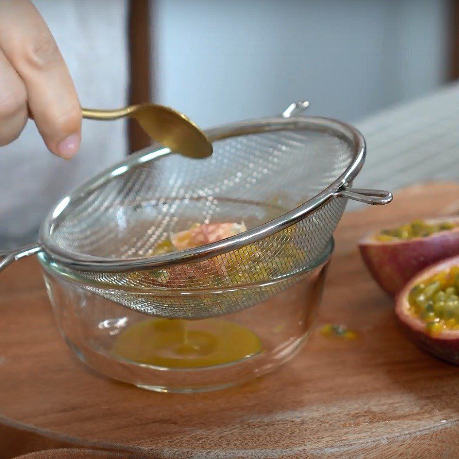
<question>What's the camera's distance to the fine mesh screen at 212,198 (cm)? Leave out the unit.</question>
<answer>49.5</answer>
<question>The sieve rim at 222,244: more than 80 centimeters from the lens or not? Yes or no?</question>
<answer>no</answer>
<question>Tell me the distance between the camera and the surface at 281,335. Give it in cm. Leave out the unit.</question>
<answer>41.3</answer>
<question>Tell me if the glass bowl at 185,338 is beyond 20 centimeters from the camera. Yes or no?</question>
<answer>yes</answer>
